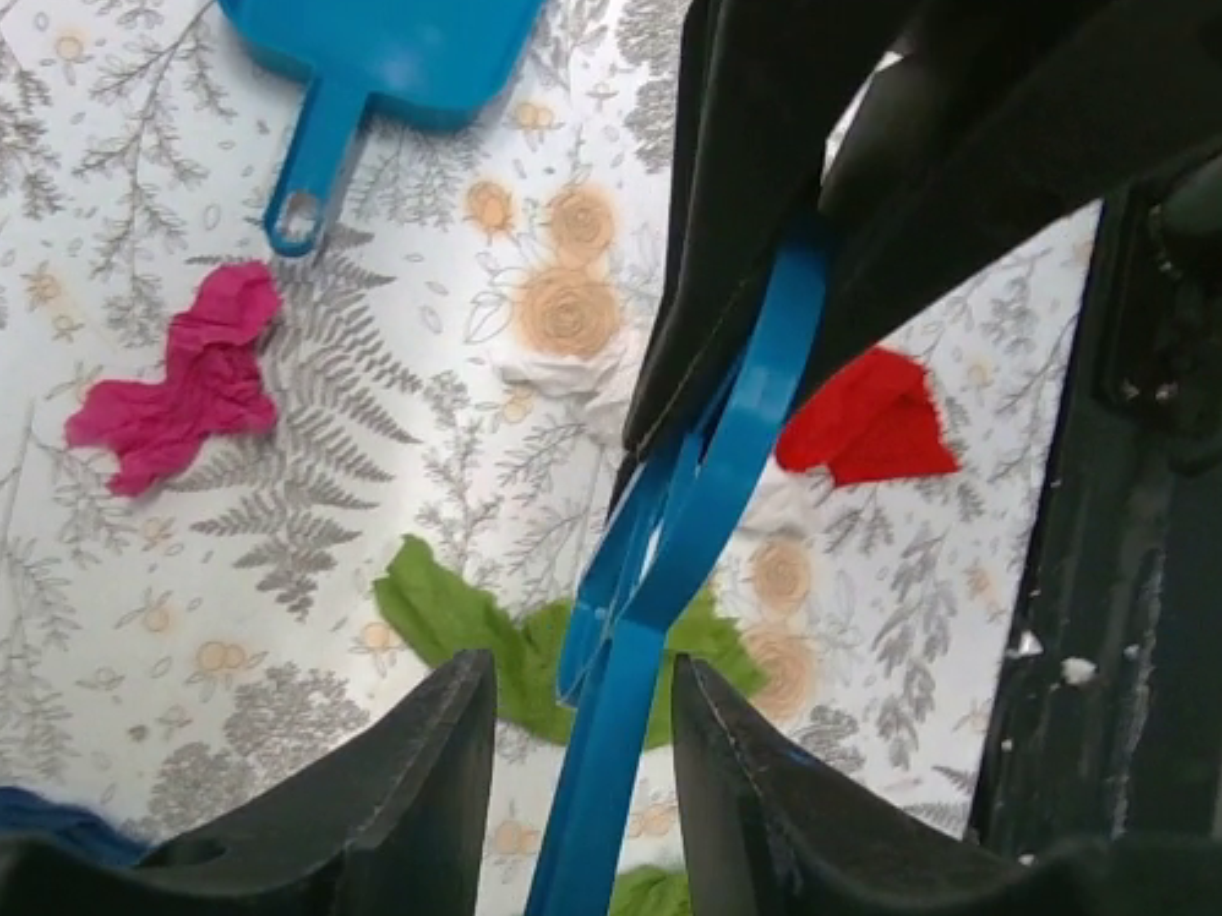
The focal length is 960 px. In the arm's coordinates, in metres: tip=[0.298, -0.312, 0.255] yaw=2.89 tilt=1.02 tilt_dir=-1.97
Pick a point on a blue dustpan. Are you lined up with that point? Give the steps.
Blue dustpan: pixel (417, 42)
Where the gripper would land if it went straight down: (581, 676)
Error right in the image ~ -0.020 m
Error up in the image ~ 0.260 m
Image right, in the arm's axes = (cos(yaw), sin(yaw)) = (cos(2.89), sin(2.89)) = (-0.969, 0.249)
Image up, in the arm's axes = (-sin(yaw), cos(yaw)) = (-0.249, -0.969)
Move = error right * image right + error up * image up = -0.020 * (-0.969, 0.249) + 0.260 * (-0.249, -0.969) = (-0.045, -0.257) m
Goal = tip + move = (0.298, -0.312) + (-0.045, -0.257) = (0.253, -0.569) m
Distance to move = sqrt((-0.045)**2 + (-0.257)**2) = 0.261 m
Lined up (within 0.02 m)? 0.261 >= 0.02, so no
